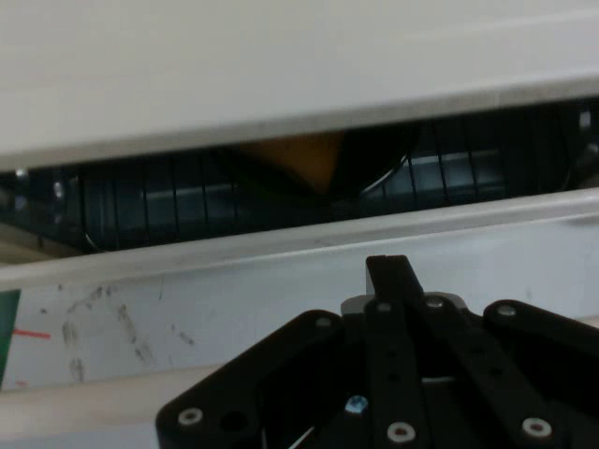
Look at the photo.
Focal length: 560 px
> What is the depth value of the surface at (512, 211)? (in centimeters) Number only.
42.6
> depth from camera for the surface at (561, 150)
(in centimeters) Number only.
47.3
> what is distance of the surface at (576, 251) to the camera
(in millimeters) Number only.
489
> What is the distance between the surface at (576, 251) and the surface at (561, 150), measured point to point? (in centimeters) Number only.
8.8
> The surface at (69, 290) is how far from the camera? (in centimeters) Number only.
50.5
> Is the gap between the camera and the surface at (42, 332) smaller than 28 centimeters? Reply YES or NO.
NO.
